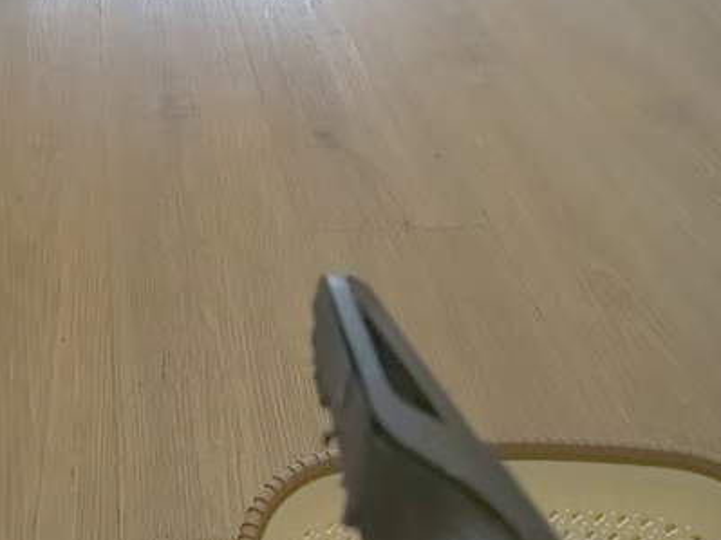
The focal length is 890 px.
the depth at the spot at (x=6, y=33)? About 42.1 in
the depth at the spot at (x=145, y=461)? About 25.6 in
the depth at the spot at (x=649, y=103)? About 43.4 in
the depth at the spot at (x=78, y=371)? About 27.5 in
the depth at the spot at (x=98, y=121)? About 37.4 in
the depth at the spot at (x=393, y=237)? About 34.4 in
